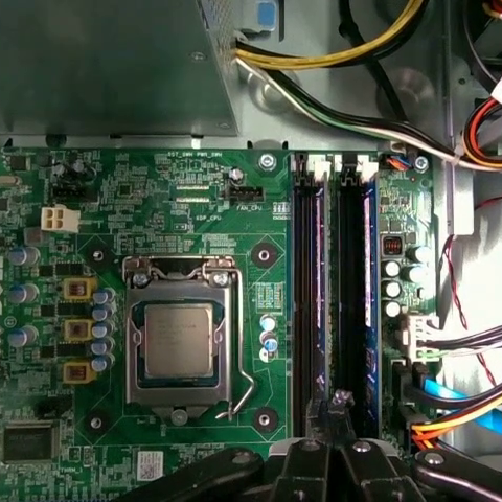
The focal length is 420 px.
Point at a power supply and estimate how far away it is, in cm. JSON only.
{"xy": [94, 63], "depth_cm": 13.0}
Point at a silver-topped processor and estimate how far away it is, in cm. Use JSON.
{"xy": [178, 340], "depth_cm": 18.2}
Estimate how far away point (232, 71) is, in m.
0.17
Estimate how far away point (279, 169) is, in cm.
19.3
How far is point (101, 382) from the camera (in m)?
0.18
